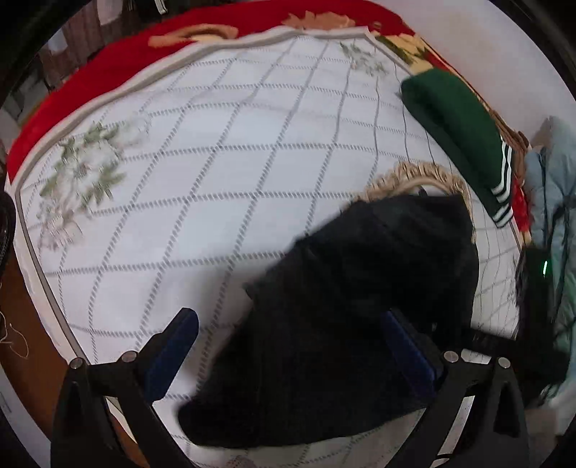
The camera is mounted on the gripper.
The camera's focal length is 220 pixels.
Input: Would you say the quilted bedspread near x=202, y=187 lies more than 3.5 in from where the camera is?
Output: Yep
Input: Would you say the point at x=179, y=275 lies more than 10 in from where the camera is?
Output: Nope
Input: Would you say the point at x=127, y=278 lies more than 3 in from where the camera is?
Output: Yep
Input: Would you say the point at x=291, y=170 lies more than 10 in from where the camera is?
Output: Nope
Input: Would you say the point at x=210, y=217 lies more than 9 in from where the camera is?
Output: Nope
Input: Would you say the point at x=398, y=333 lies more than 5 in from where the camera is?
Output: Nope
